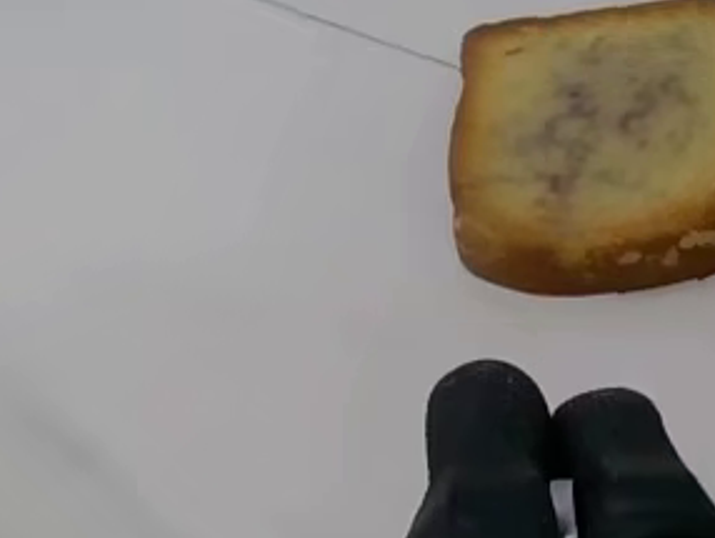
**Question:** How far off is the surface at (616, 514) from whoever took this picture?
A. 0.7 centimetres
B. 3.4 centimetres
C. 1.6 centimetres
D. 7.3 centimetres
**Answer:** D.

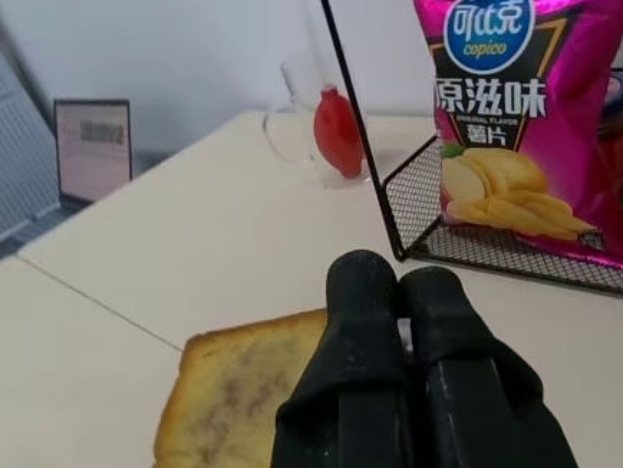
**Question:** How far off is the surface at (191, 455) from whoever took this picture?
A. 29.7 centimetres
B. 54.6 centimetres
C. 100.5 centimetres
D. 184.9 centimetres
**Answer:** A.

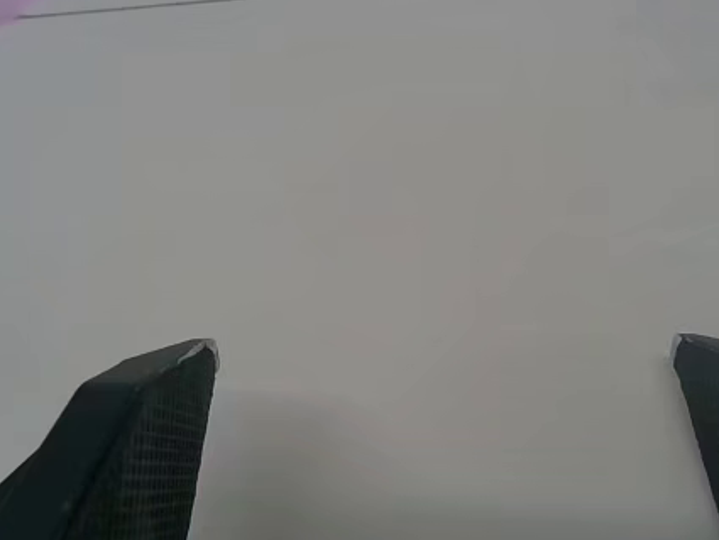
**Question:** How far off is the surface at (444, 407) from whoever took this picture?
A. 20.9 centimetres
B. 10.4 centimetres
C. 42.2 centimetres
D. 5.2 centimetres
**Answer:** B.

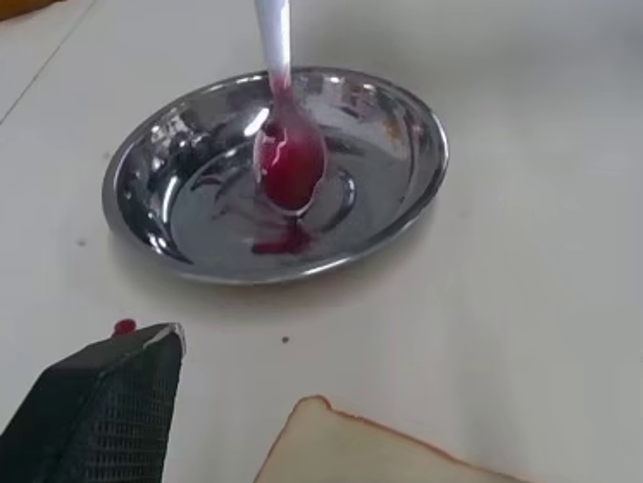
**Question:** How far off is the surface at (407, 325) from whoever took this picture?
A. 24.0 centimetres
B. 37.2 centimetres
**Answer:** A.

